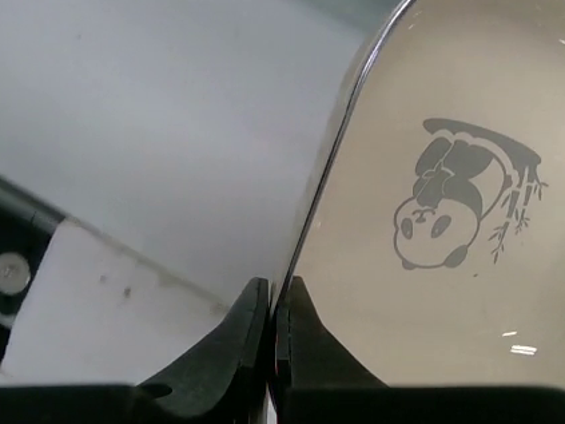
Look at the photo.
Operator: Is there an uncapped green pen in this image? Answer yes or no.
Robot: no
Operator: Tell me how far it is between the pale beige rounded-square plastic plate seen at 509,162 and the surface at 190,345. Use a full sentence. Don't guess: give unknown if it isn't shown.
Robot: A string stretched from the pale beige rounded-square plastic plate seen at 509,162 to the surface at 190,345 would measure 261 millimeters.
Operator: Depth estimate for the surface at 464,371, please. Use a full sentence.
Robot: From the viewpoint of this photo, the surface at 464,371 is 196 millimeters away.
